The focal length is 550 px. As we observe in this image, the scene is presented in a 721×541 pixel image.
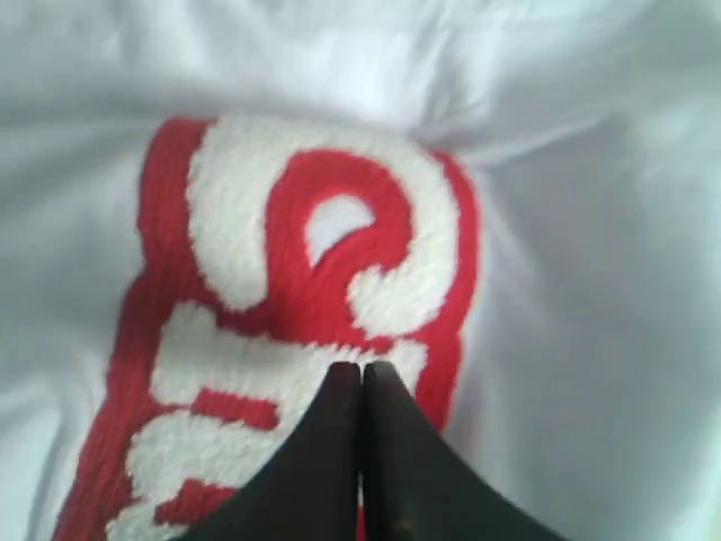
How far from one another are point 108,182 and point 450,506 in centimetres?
11.4

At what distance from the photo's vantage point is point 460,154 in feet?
0.59

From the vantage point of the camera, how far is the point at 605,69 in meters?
0.20

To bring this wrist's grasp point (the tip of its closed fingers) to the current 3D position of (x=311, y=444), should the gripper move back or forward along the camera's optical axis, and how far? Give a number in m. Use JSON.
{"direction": "back", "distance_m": 0.037}

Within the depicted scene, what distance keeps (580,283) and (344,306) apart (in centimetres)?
8.1

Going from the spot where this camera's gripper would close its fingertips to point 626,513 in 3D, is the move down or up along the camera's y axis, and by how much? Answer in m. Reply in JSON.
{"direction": "down", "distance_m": 0.049}

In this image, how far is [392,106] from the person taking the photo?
0.566 ft

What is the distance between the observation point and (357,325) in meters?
0.16

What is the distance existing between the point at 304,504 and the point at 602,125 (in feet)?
0.56

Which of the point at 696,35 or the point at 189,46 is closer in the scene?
the point at 189,46

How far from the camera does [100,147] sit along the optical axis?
0.14m

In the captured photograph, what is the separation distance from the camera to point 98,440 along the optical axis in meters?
0.13

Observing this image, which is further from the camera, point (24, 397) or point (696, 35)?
point (696, 35)

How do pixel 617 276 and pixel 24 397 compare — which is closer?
pixel 24 397

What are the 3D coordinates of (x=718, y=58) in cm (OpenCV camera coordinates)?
(13.5, -7.2, 21.0)

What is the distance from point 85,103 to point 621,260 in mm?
168

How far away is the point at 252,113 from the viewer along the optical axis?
0.16 m

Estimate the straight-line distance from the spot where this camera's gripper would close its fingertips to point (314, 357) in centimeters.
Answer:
3.5

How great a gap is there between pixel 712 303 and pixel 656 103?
0.239 feet

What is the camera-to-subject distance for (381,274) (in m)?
0.16

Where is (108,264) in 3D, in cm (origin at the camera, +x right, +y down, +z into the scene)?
(-6.2, 0.4, 13.9)

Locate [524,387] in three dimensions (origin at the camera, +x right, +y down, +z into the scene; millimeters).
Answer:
(51, 43, 174)

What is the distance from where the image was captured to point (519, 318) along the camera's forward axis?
17.7 cm

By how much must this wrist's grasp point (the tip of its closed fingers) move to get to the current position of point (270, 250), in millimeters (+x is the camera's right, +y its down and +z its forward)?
(-26, -33, 31)

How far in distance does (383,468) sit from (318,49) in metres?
0.13
